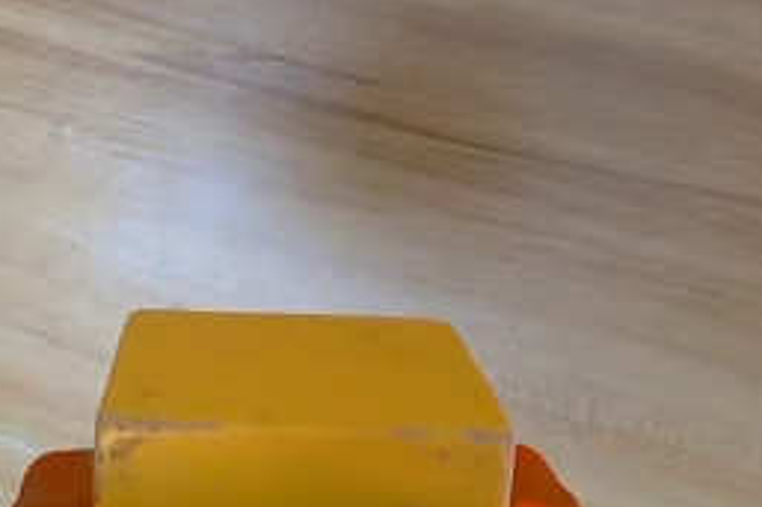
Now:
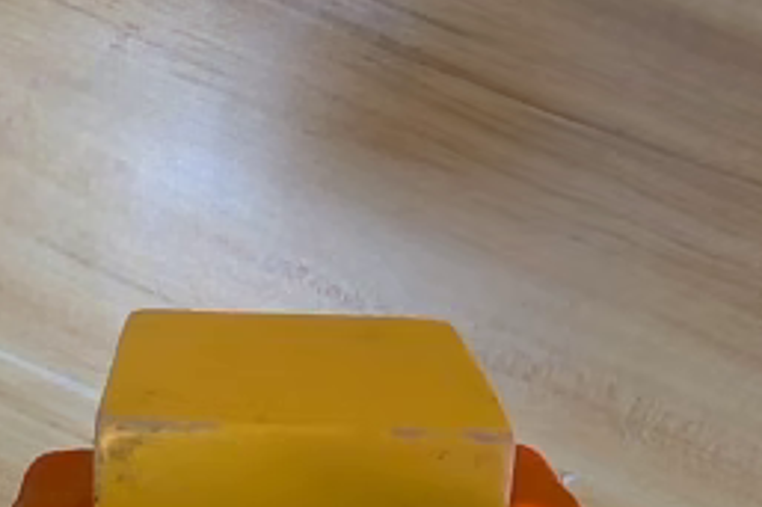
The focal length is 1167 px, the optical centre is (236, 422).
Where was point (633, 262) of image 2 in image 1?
[566, 274]
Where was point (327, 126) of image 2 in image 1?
[259, 184]
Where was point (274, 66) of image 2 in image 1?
[201, 136]
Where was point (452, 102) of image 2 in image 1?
[371, 147]
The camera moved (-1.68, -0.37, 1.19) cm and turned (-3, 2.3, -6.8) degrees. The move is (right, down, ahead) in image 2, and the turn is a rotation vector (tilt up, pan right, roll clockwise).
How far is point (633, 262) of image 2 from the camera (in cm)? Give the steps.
In image 1: (566, 274)
Lens distortion: small
Corrected for the turn = (566, 274) rotated by (3, -2.3, 6.8) degrees = (537, 251)
Shift in x = 537 - 633 = -96 px
Pixels from centre = 537 - 236 = 301 px
Depth = (focal length × move right - pixels from centre × move ahead) / shift = (1167 × (-1.68) - 301 × 1.19) / (-96) = (-1960.56 - 358.19) / (-96) = -2318.75 / (-96) = 24.2 cm
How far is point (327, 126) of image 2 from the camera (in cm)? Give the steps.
In image 1: (259, 184)
Lens distortion: small
Corrected for the turn = (259, 184) rotated by (3, -2.3, 6.8) degrees = (244, 122)
Shift in x = 244 - 327 = -83 px
Pixels from centre = 244 - 236 = 8 px
Depth = (focal length × move right - pixels from centre × move ahead) / shift = (1167 × (-1.68) - 8 × 1.19) / (-83) = (-1960.56 - 9.52) / (-83) = -1970.08 / (-83) = 23.7 cm
